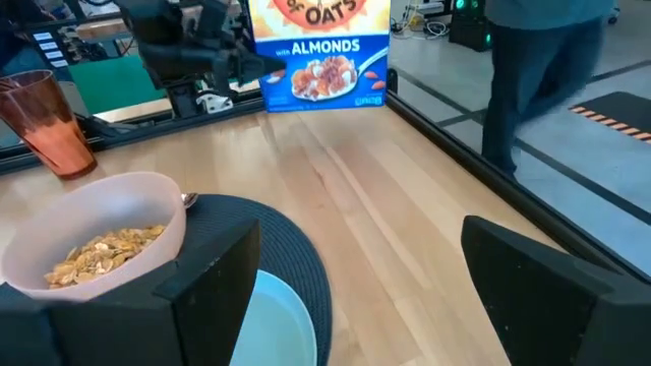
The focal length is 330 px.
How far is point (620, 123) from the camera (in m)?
2.037
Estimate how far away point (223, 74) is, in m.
0.443
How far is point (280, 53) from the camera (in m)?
0.501
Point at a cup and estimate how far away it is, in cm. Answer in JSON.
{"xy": [46, 122], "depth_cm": 49.2}
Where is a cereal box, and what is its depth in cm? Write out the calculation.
Pixel: (320, 51)
Edges: (270, 56), (388, 56)
Apparent size = 388 - 270 = 118 px
Actual size ≈ 18.1 cm
Distance from the camera = focal length · actual size / apparent size = 330 · 18.1 / 118 = 50.6 cm
